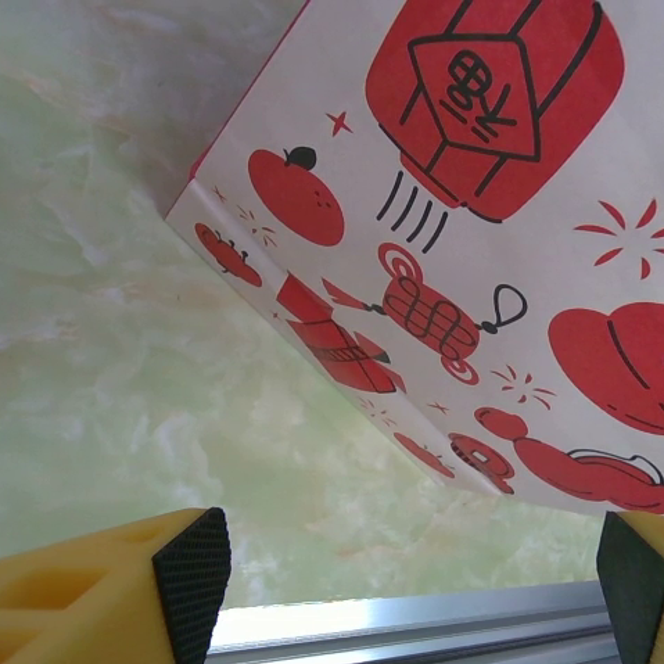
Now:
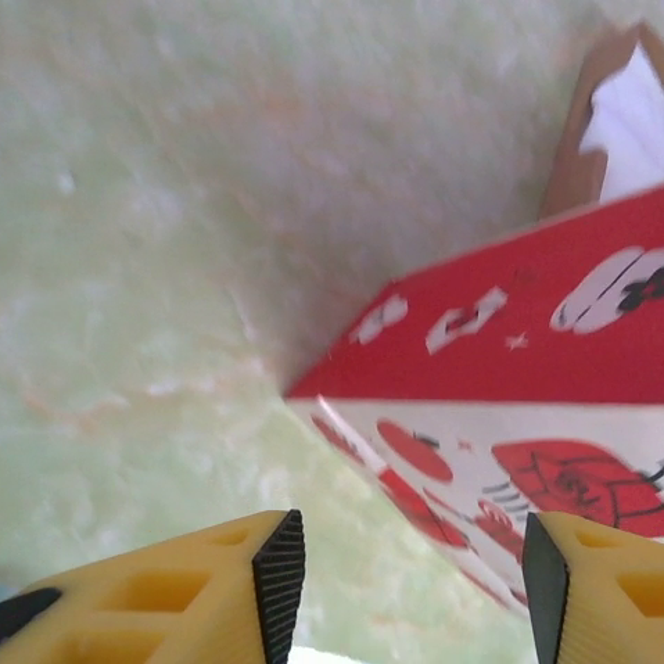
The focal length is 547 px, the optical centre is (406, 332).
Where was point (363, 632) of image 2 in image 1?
[331, 570]
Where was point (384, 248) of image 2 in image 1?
hidden
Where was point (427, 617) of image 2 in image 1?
[402, 535]
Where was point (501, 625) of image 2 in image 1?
[487, 522]
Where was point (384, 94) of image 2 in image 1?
out of view
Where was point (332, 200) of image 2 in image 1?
[164, 68]
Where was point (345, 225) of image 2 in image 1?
[191, 98]
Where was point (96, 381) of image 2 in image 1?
out of view
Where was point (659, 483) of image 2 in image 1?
moved
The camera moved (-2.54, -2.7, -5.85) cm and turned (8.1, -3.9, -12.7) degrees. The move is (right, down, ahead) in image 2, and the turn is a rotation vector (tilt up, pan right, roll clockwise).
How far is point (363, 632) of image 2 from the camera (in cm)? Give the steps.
Same point in image 1: (331, 570)
Lens distortion: small
With the camera's turn undone = (331, 570) rotated by (-8.1, 3.9, 12.7) degrees = (302, 644)
Shift in x = 302 − 363 = -61 px
Pixels from centre = 302 − 406 = -104 px
Depth = (focal length × move right − pixels from centre × move ahead) / shift = (547 × (-2.54) − (-104) × (-5.85)) / (-61) = (-1389.38 − 608.4) / (-61) = -1997.78 / (-61) = 32.8 cm
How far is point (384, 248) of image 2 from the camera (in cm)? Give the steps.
Same point in image 1: hidden, so can't triangulate
Depth by eye ≈ 36.2 cm
